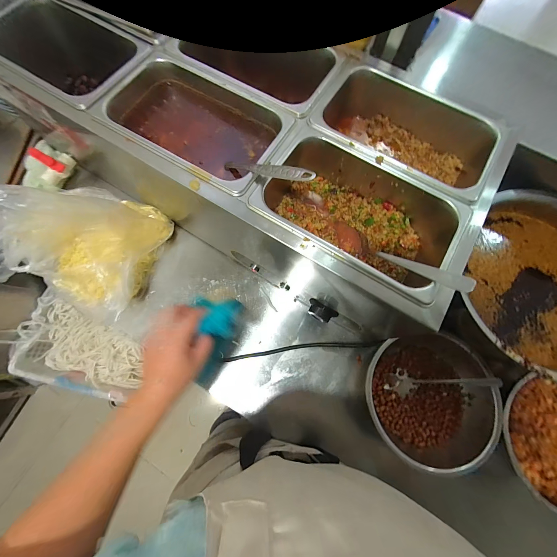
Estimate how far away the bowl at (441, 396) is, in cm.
44.2
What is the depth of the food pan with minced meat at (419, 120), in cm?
40.6
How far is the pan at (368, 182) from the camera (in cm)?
36.9
